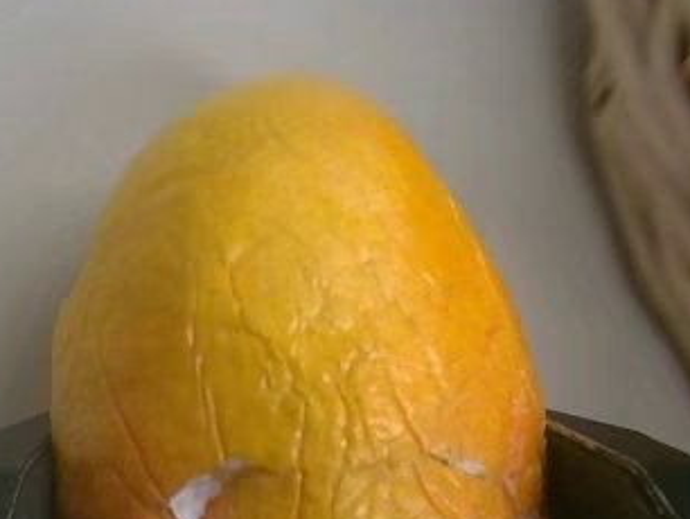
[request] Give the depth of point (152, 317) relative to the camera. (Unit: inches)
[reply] 2.8
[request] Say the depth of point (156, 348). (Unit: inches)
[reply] 2.8
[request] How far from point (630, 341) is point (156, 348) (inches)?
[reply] 4.7
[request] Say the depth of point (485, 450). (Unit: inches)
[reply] 3.0
